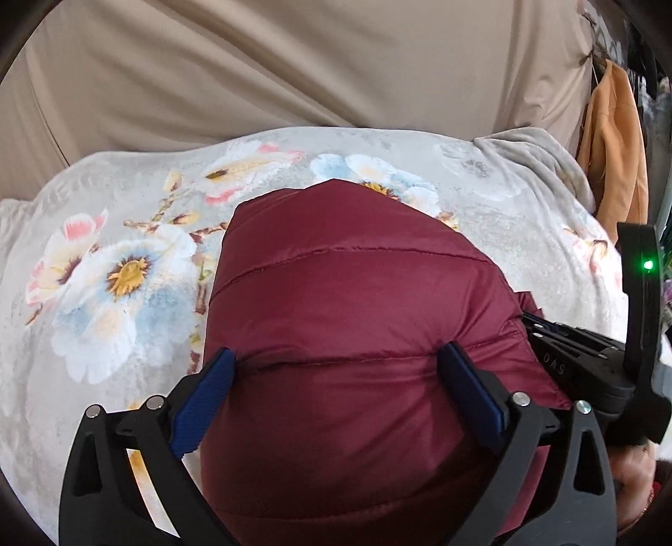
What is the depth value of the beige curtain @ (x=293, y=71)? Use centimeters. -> 32 cm.
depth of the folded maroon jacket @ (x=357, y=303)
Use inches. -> 4 in.
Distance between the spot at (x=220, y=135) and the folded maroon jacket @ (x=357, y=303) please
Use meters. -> 0.44 m.
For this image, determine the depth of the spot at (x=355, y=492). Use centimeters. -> 6 cm.
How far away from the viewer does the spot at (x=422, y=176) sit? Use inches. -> 14 in.
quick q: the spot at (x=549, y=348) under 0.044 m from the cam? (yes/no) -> No.
